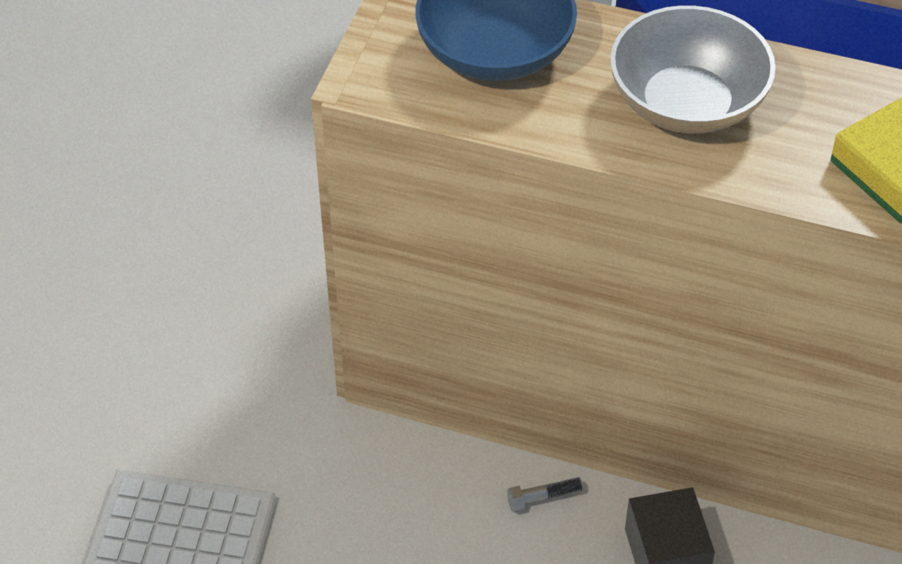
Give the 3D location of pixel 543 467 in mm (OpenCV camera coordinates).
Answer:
(75, 150, 1491)

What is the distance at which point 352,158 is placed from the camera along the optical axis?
4.240ft

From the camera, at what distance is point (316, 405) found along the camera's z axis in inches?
60.24

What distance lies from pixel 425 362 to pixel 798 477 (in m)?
0.300

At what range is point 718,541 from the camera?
1447 millimetres

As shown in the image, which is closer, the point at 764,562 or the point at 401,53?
the point at 401,53

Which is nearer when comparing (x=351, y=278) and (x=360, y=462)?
(x=351, y=278)

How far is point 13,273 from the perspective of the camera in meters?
1.619

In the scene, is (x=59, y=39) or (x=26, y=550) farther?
(x=59, y=39)

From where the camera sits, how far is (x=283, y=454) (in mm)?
1500

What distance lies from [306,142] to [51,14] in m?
0.313

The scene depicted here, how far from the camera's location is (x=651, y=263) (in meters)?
1.274

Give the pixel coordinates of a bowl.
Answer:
[692,68]

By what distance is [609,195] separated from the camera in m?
1.235

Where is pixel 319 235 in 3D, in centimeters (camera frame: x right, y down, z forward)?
(-11.7, -4.2, 164.6)

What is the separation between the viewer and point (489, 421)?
1486 millimetres

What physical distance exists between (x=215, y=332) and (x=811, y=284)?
559mm

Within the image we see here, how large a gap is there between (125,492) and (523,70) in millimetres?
484
